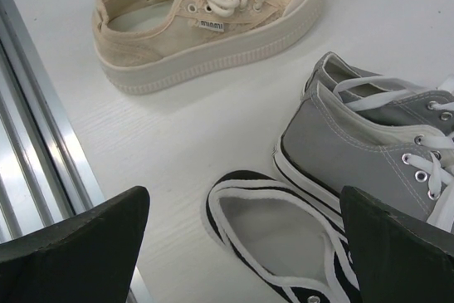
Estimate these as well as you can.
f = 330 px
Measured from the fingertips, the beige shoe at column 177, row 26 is 20 centimeters away.
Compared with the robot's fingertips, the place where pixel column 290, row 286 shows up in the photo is lower.
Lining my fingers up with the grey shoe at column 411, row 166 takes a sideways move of 12 centimeters to the right.
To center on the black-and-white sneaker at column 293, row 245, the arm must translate right.
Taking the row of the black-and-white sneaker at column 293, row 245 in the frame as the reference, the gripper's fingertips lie above it.
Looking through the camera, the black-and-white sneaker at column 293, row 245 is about 30 centimeters away.
